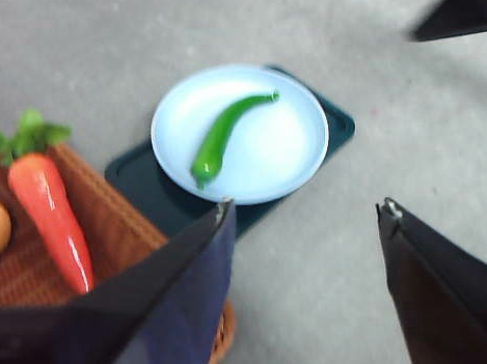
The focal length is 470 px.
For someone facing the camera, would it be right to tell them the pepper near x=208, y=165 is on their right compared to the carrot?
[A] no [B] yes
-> A
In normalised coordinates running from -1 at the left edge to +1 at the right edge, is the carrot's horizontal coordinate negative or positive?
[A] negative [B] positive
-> A
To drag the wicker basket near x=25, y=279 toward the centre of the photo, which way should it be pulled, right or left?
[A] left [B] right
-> B
